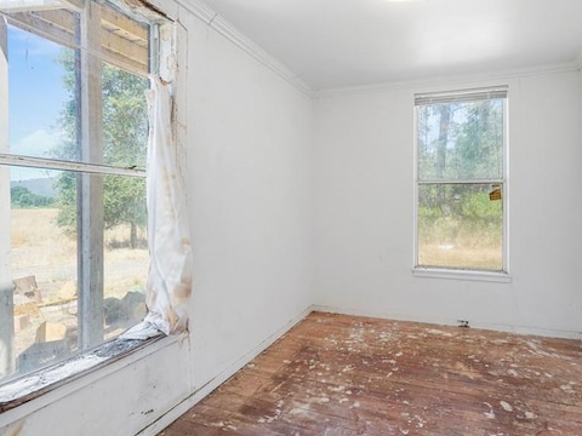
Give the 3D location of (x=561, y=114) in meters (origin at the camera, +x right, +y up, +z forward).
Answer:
(2.54, 0.97, 3.09)

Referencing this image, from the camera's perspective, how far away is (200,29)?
2.39 m

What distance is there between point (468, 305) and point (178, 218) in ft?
9.76

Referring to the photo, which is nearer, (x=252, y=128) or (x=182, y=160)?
(x=182, y=160)

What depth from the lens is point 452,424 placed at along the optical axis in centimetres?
194

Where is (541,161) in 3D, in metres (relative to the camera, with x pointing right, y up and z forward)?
(2.40, 0.54, 3.18)

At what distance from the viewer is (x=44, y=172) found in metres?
1.63

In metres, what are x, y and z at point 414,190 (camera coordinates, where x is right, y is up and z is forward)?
(1.34, 0.29, 3.71)

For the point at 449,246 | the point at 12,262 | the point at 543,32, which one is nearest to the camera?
the point at 12,262

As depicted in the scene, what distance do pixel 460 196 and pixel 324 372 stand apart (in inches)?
89.1

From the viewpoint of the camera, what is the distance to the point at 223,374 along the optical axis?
2.58 meters

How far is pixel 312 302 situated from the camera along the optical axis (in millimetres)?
4175

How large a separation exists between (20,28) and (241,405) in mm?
2228

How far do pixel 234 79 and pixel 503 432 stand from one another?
9.52ft

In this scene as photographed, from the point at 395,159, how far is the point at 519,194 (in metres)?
1.27

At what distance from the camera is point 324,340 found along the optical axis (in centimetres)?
327

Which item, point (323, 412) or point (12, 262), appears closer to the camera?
point (12, 262)

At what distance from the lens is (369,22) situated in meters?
2.48

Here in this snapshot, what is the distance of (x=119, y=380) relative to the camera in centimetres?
184

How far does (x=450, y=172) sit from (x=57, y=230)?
3386mm

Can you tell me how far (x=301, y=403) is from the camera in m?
2.23

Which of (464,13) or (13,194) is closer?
(13,194)

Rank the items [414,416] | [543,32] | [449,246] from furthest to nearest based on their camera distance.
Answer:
1. [449,246]
2. [543,32]
3. [414,416]
